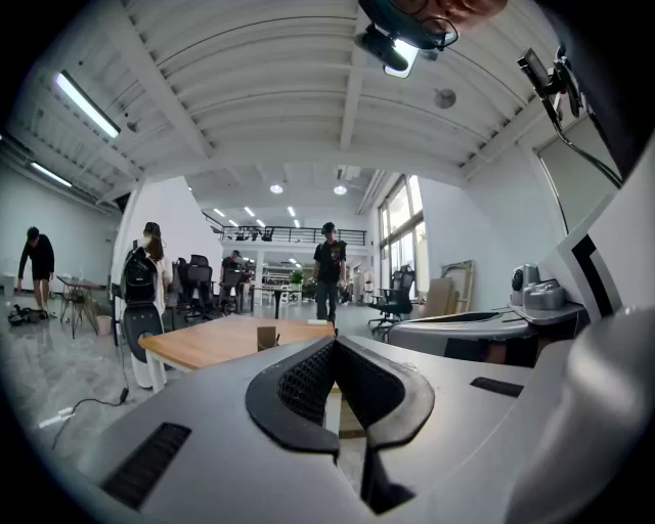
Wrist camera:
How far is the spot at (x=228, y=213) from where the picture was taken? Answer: Approximately 6.89 m.
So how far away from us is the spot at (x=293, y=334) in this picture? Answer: Approximately 0.99 m.
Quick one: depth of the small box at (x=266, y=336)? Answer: Approximately 0.58 m.
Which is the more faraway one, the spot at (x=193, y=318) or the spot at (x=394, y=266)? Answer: The spot at (x=394, y=266).
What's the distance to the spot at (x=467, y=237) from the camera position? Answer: Approximately 1.89 m.
